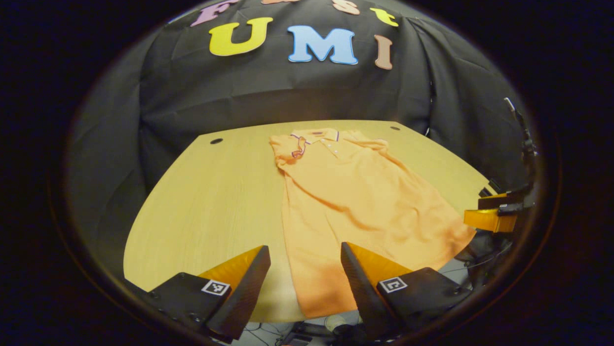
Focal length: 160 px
**Question:** Estimate how far from the lens point (x=380, y=112) is.
A: 1.62m
B: 0.83m
C: 0.22m
D: 0.43m
**Answer:** B

**Question:** Say the depth of the shirt seen at (x=353, y=201).
A: 0.07m
B: 0.29m
C: 0.15m
**Answer:** B

**Question:** delta depth the tabletop seen at (x=200, y=201) vs point (x=358, y=279)?
A: 0.31m
B: 0.21m
**Answer:** B

**Question:** Depth to point (x=385, y=253), please.
A: 0.19m
B: 0.29m
**Answer:** A

